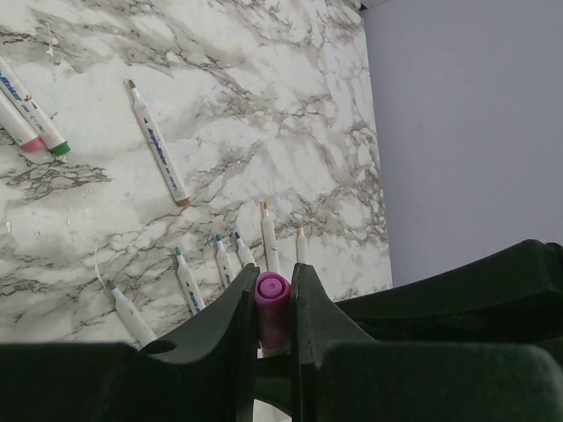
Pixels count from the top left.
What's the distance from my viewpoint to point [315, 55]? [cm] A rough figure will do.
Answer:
59 cm
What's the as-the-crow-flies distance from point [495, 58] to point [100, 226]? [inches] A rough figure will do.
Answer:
27 in
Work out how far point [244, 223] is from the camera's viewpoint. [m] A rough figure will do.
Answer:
0.43 m
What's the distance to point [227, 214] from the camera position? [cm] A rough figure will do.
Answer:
41 cm
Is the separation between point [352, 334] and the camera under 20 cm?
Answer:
yes
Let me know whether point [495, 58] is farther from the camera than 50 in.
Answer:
no
